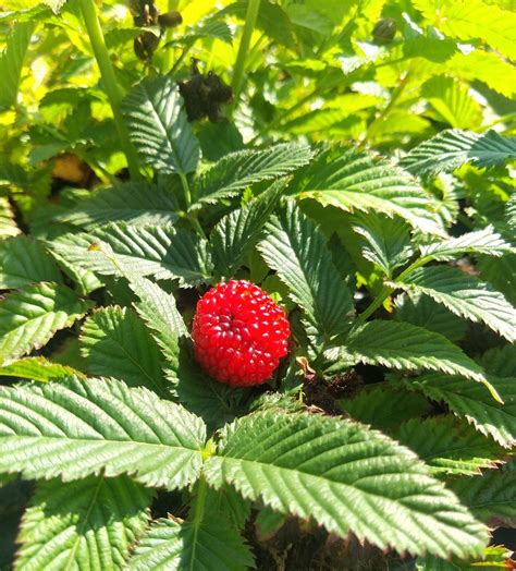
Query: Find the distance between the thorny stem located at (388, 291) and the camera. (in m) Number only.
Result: 0.269
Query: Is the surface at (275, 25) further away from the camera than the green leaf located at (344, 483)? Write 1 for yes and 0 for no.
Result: 1
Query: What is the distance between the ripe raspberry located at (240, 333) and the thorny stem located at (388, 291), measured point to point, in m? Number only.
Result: 0.042
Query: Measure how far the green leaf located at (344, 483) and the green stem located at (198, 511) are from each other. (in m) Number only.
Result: 0.034
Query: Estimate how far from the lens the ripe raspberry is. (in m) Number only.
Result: 0.250
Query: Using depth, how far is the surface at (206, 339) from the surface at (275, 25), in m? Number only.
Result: 0.129
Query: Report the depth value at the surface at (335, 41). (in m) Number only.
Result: 0.333
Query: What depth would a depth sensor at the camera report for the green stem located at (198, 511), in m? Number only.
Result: 0.225
